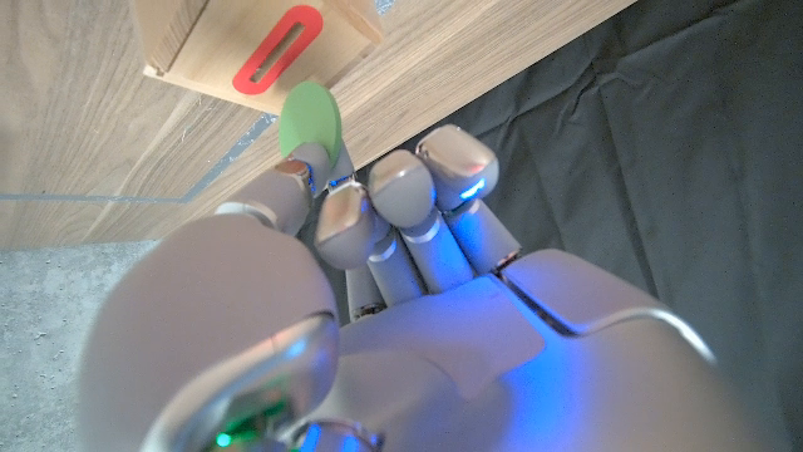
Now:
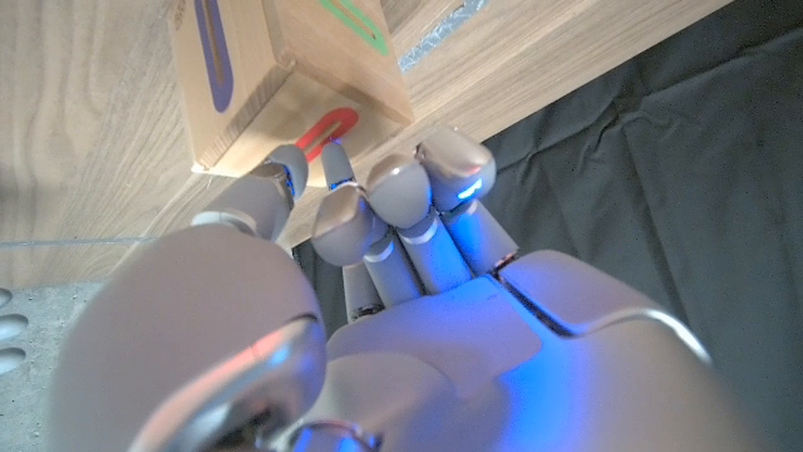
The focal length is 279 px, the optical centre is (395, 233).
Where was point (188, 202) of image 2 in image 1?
[164, 156]
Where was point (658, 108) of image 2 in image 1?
[633, 69]
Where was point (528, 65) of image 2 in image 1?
[507, 17]
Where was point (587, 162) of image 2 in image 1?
[565, 125]
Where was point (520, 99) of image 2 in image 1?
[500, 57]
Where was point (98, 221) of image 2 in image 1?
[67, 173]
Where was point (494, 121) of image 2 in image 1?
[476, 82]
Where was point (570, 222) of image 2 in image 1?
[547, 185]
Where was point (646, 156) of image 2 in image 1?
[621, 117]
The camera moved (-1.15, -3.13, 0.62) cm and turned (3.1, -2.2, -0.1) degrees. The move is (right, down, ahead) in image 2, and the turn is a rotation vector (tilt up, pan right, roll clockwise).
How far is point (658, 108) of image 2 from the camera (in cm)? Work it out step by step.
Match in image 1: (633, 69)
Lens distortion: small, but non-square pixels can throw off triangulation
Depth by eye ≈ 37.6 cm
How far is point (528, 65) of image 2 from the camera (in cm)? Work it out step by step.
Match in image 1: (507, 17)
Lens distortion: small, but non-square pixels can throw off triangulation
Depth by eye ≈ 30.6 cm
